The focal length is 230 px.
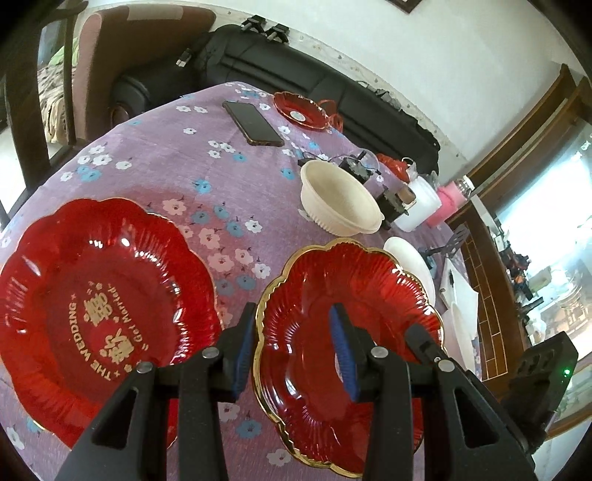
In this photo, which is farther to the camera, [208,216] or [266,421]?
[208,216]

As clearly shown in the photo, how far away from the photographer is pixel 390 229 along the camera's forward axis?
0.435 m

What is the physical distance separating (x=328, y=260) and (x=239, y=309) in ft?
0.342

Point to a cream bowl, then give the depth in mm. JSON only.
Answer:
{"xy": [339, 198], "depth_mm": 377}

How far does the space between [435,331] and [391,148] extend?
4.774 feet

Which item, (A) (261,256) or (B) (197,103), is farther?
(B) (197,103)

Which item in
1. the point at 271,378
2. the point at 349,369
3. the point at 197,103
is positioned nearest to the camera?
the point at 349,369

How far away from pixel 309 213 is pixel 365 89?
4.546ft

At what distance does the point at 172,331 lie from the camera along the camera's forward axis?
0.524 feet

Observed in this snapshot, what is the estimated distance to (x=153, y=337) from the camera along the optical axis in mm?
150

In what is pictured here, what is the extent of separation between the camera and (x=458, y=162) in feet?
4.720

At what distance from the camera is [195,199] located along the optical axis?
245 millimetres

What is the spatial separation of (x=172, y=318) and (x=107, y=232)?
9.6 centimetres

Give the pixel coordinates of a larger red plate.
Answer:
[100,315]

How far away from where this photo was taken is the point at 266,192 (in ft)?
1.021

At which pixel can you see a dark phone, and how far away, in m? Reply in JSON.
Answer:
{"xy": [254, 124], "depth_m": 0.389}

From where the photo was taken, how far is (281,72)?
3.490 ft

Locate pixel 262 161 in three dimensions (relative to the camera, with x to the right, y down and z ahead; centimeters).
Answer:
(-5.2, -14.1, 34.8)

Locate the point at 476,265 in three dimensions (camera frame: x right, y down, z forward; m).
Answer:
(0.998, 0.088, 0.963)

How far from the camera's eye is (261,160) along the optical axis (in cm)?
34.9
